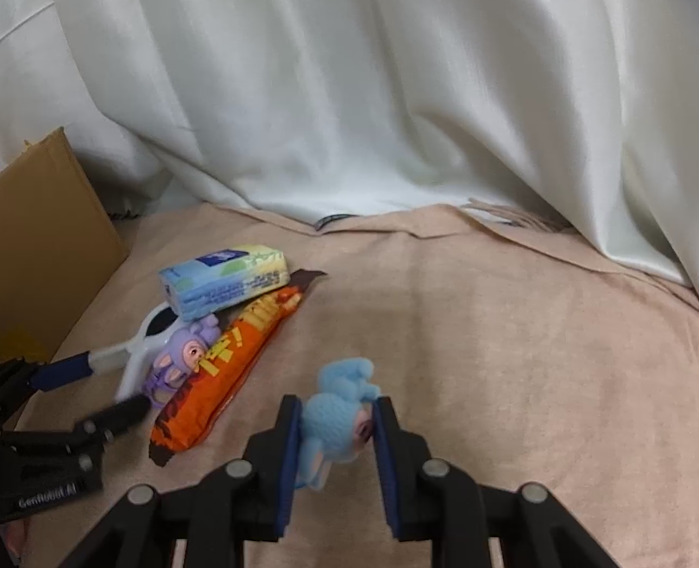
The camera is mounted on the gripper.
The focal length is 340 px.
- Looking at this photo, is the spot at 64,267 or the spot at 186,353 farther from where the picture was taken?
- The spot at 64,267
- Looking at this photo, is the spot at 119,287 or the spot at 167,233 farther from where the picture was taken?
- The spot at 167,233
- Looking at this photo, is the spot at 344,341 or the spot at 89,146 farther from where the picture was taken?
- The spot at 89,146
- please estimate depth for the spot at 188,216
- 31.5 cm
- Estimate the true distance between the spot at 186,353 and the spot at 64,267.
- 17.6 cm
